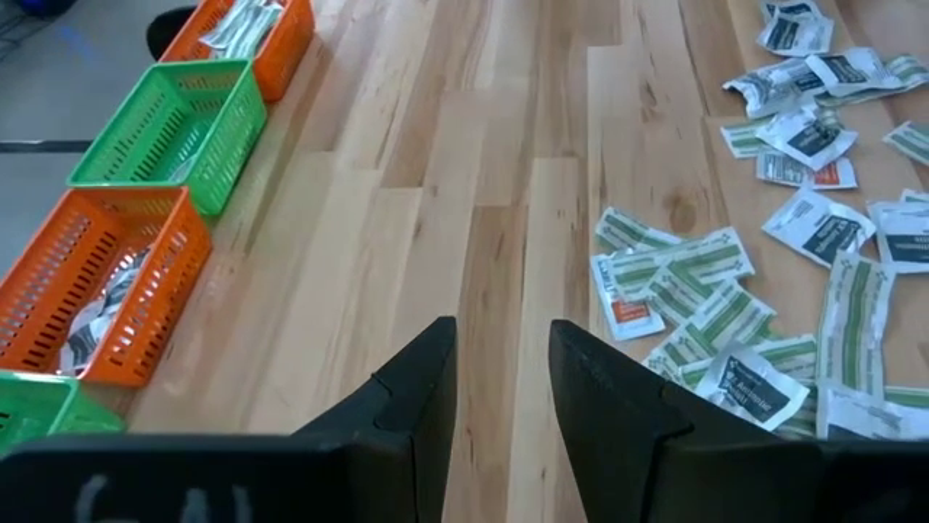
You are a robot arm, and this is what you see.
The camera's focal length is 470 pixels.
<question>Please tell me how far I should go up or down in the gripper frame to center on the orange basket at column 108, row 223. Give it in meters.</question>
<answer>down: 0.044 m</answer>
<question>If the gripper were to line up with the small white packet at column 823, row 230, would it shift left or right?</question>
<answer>right</answer>
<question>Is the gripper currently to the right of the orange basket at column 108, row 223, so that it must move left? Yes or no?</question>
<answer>yes</answer>
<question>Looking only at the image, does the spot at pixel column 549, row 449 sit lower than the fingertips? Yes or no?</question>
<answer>yes</answer>
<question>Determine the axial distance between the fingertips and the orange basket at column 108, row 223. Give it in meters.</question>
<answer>about 0.280 m</answer>
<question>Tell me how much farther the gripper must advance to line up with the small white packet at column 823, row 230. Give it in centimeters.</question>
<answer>about 19.9 cm</answer>
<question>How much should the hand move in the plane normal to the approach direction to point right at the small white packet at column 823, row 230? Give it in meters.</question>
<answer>right: 0.223 m; down: 0.027 m</answer>
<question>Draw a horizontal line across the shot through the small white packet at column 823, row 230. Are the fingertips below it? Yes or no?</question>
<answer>yes</answer>
